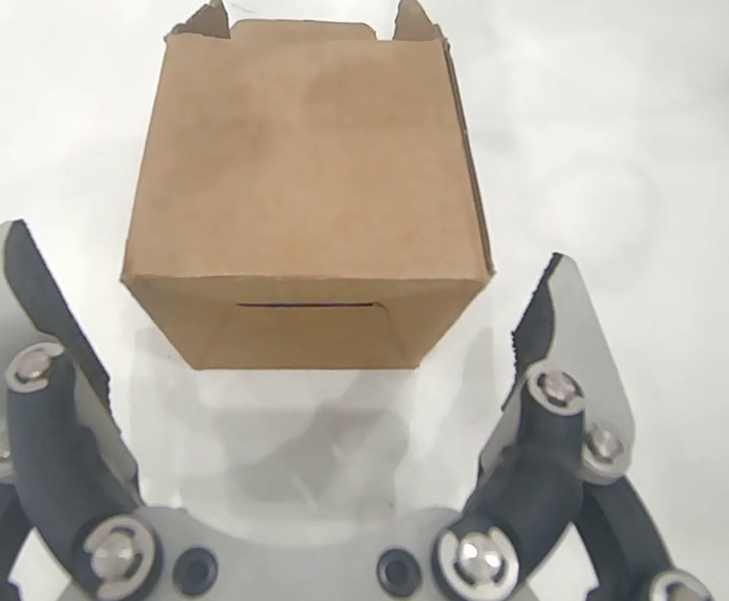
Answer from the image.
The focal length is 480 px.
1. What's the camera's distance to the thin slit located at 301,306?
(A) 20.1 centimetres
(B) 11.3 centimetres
B
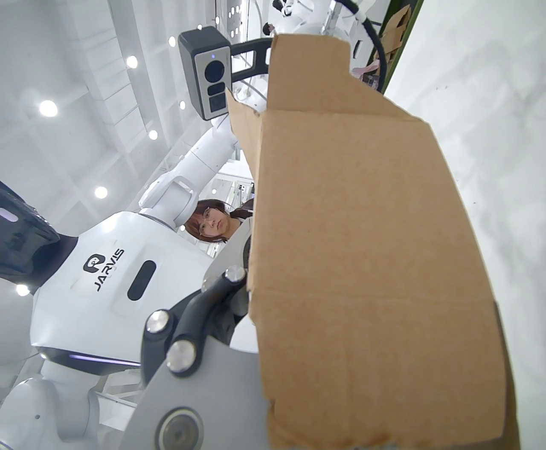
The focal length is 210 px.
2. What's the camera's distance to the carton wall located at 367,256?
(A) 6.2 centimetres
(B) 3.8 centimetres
A
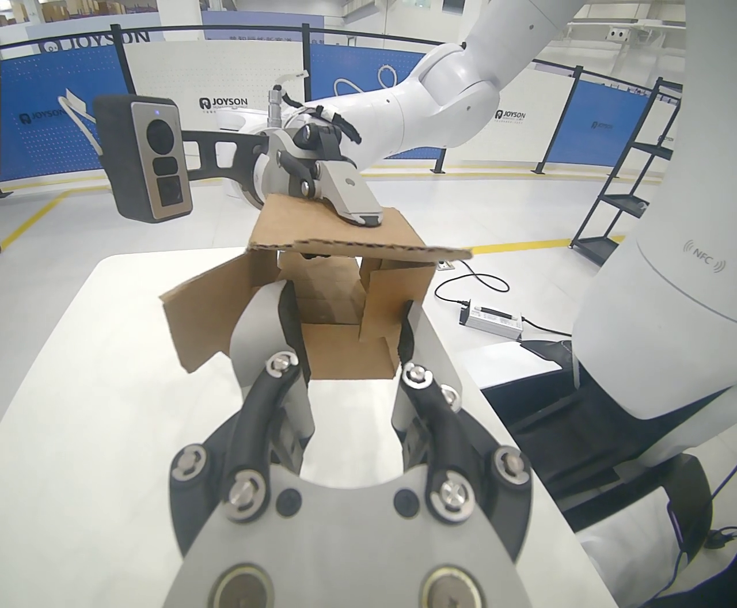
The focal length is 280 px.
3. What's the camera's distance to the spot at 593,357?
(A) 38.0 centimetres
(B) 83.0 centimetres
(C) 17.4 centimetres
A
